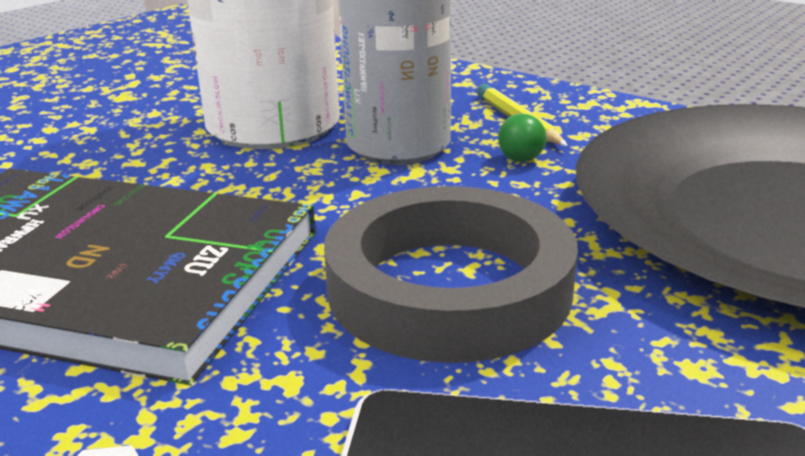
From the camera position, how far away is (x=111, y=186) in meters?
0.42

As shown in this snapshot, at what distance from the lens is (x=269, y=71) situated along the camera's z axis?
18.60 inches

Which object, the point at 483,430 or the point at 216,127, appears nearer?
the point at 483,430

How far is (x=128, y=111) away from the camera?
0.57m

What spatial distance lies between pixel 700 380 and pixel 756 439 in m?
0.04

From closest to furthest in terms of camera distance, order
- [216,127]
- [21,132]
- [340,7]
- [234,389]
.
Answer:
[234,389]
[340,7]
[216,127]
[21,132]

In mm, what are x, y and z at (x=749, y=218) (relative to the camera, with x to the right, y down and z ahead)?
(171, -4, 399)

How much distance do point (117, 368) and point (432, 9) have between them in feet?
0.81

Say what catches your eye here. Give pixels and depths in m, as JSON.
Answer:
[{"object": "pencil", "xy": [514, 108], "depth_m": 0.531}]

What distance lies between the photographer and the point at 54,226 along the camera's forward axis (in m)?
0.38

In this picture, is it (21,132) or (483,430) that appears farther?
(21,132)

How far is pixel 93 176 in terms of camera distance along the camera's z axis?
1.543ft

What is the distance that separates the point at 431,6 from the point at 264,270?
0.574ft

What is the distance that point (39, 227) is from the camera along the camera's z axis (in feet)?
1.25

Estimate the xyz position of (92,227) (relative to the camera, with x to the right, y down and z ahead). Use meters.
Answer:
(-0.145, 0.000, 0.379)

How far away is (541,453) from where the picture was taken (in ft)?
0.84

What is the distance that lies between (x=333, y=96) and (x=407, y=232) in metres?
0.16

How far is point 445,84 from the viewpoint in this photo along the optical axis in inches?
18.26
